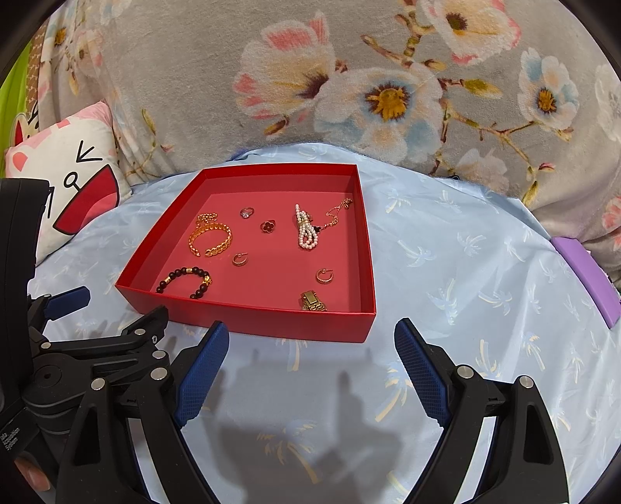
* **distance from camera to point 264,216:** 319mm.
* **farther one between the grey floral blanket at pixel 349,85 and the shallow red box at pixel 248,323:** The grey floral blanket.
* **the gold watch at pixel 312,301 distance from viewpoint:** 209mm.
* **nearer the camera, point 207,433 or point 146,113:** Point 207,433.
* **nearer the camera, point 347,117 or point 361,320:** Point 361,320.
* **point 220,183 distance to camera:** 357mm.
